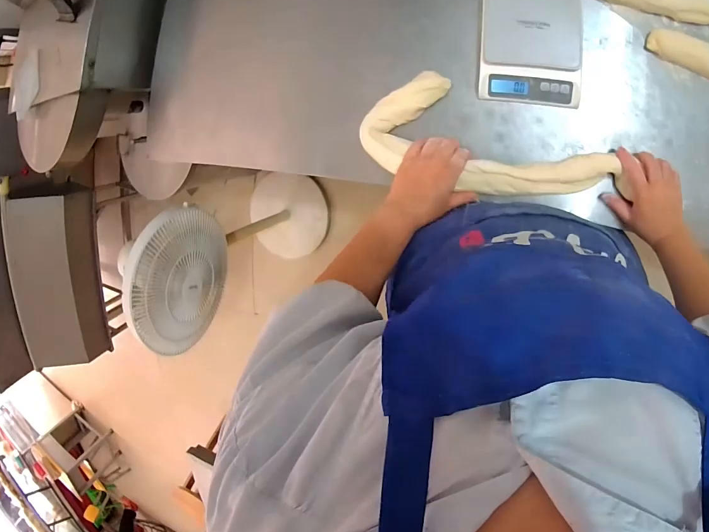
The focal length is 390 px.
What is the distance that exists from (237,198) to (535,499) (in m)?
1.54

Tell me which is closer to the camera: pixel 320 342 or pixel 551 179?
pixel 320 342

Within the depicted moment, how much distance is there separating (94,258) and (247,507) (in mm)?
1490

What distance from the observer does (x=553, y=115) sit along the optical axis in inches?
18.94

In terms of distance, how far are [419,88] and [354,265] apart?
10.77 inches

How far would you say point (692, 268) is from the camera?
14.51 inches

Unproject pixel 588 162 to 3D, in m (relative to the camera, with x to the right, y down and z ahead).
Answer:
(0.321, -0.148, 0.463)

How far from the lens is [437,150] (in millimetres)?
511

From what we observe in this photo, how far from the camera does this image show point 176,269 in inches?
31.23

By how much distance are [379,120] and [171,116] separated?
1.525 feet

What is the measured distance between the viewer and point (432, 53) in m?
0.51

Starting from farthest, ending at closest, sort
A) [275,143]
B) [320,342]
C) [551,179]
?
[275,143] > [551,179] > [320,342]

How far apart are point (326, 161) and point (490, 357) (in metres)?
0.50

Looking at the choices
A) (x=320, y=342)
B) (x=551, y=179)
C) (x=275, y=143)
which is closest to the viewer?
(x=320, y=342)

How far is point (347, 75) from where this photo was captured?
1.852ft

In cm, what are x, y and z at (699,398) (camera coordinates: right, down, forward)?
(18.0, 7.5, 13.9)

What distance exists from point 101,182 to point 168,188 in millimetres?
1301

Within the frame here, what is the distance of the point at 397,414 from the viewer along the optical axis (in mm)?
193

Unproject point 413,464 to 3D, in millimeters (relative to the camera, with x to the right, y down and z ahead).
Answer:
(25, 98, 173)

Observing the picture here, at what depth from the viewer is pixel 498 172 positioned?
0.51 metres

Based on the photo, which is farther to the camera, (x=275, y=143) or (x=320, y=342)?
(x=275, y=143)

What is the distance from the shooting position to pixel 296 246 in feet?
4.99
